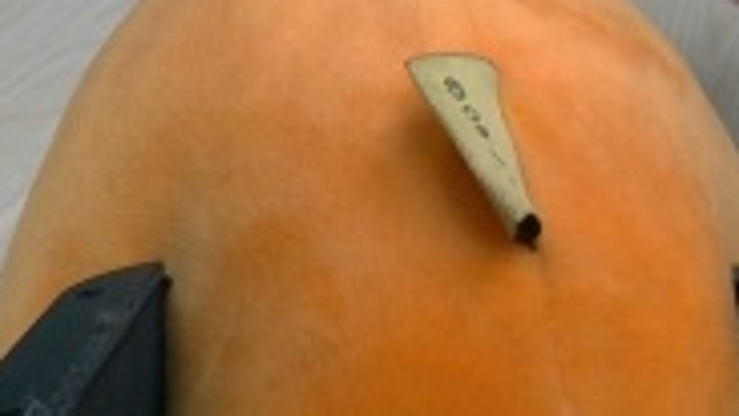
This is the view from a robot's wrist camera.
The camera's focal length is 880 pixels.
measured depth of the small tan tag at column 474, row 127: 79 mm
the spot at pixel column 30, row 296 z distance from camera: 99 mm
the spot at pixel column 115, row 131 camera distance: 97 mm
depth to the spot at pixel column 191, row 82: 93 mm
